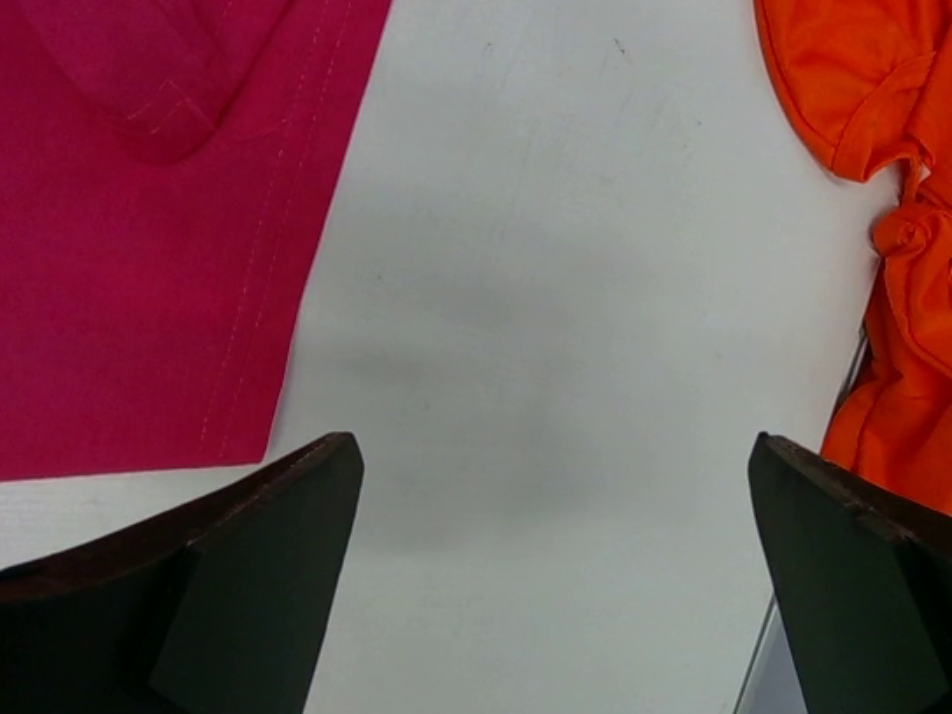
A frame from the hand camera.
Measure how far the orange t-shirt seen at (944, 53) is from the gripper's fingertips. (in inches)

11.9 in away.

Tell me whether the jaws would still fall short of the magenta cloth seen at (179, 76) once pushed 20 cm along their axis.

no

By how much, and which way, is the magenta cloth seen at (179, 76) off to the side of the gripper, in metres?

Estimate: 0.101 m left.

